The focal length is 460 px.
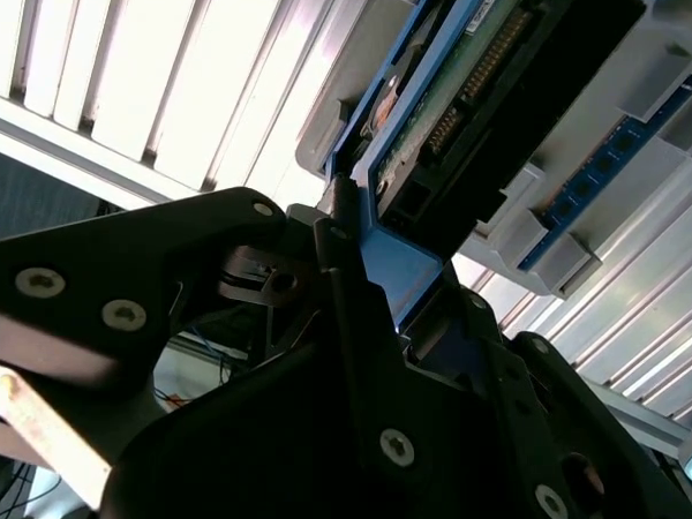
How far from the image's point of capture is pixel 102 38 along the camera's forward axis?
249mm

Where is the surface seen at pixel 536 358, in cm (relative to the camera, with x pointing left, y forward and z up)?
(-4.8, 11.5, -2.5)

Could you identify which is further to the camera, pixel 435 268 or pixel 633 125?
pixel 633 125

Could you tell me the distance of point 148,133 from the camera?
10.88 inches

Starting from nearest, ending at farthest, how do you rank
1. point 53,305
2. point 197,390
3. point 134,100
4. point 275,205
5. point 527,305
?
point 53,305, point 275,205, point 134,100, point 527,305, point 197,390

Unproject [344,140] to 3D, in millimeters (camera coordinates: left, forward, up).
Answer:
(1, 227, 59)

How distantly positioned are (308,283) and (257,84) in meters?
0.19

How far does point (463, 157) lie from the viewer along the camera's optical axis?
111 mm

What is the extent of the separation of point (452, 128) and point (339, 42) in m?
0.16

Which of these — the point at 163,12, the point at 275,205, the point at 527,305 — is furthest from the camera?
the point at 527,305

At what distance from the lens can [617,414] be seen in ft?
1.31

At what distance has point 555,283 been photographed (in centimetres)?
29.6

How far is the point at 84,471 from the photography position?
0.06 meters

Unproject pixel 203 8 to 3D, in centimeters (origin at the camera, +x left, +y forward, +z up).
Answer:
(7.6, 24.1, 13.3)

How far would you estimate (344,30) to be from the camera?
0.804 feet

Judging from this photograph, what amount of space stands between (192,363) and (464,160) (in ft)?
4.30

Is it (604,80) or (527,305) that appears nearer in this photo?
(604,80)

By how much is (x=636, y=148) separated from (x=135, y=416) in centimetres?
27.0

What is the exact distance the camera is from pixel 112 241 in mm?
81

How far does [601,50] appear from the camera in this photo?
0.10 metres

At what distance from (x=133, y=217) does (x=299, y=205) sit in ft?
0.17

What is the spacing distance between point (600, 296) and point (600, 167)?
0.12 metres

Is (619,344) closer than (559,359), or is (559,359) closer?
(559,359)
